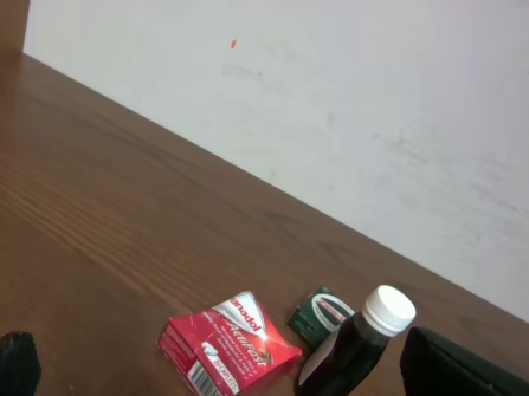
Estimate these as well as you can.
- If only the green packet seen at x=322, y=312 can be moved, which way, left or right, should it go in the camera image to line up with the gripper?
A: left
B: right
- A
- Which side of the frame, left or right, holds the white cap seen at x=388, y=311?
A: right
B: left
- A
- If this photo were mirrored horizontally, on which side of the gripper would the white cap seen at x=388, y=311 appear, right or left?
A: right
B: left
- B
- Would it be wrong to say the gripper is to the right of the bottle seen at x=343, y=359 in the wrist camera image?
A: yes
B: no
- A
